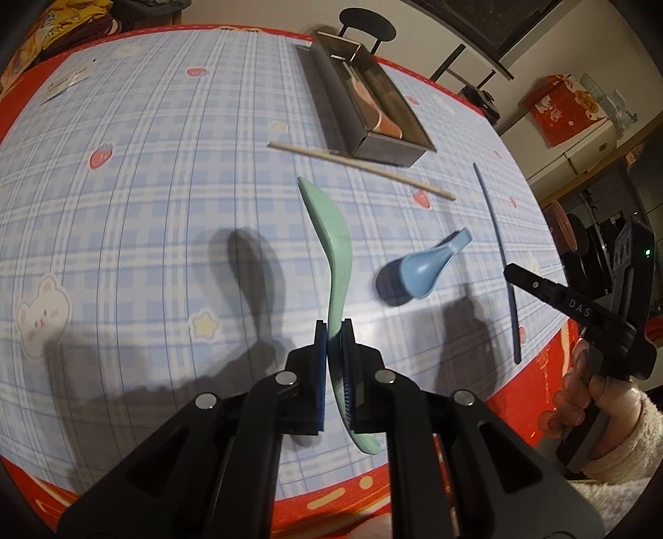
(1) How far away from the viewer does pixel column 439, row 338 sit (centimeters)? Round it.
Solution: 21
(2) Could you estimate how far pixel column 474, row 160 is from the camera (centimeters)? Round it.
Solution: 38
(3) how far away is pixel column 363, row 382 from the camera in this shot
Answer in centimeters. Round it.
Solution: 8
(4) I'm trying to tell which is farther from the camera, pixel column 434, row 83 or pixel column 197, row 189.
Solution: pixel column 434, row 83
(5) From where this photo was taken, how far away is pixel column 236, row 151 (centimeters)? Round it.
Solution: 19
